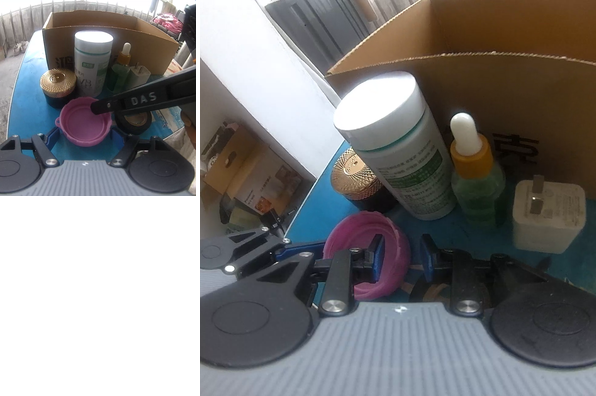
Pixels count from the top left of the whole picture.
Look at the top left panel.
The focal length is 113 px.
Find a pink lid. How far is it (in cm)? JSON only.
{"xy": [83, 125], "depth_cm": 13.6}
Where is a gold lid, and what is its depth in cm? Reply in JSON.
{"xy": [58, 84], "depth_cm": 15.7}
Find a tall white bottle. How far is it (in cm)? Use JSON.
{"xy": [92, 66], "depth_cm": 13.8}
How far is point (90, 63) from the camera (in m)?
0.135
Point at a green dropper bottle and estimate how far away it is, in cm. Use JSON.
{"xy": [121, 67], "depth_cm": 16.8}
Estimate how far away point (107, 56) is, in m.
0.134
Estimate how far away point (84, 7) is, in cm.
119.7
